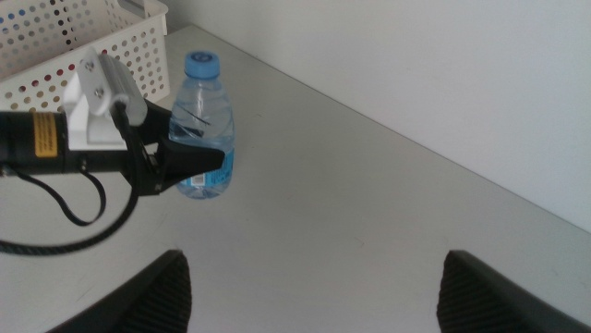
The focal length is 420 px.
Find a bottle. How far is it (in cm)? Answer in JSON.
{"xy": [201, 119], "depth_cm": 42.5}
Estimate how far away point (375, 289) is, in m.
0.469
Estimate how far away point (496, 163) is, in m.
0.570
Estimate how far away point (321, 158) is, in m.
0.615
